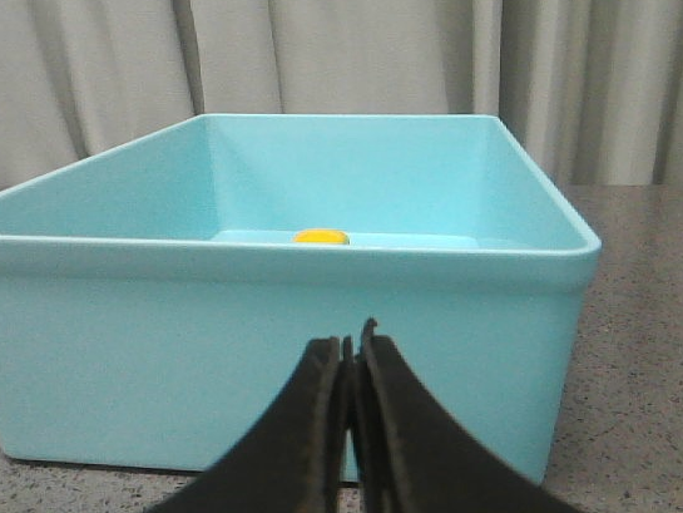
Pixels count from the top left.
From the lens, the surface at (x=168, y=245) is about 20.2 centimeters away.
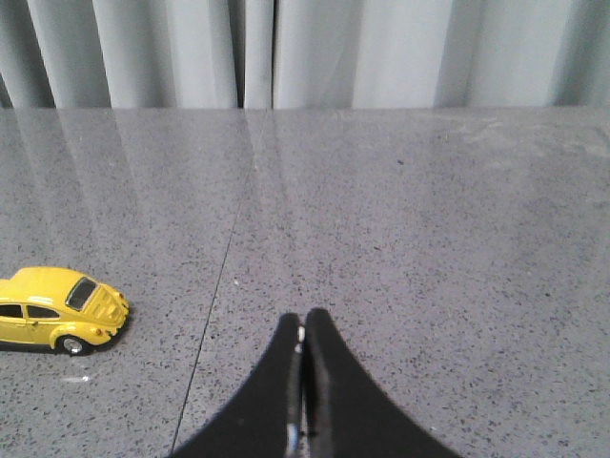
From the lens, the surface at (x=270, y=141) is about 58.0 centimeters away.
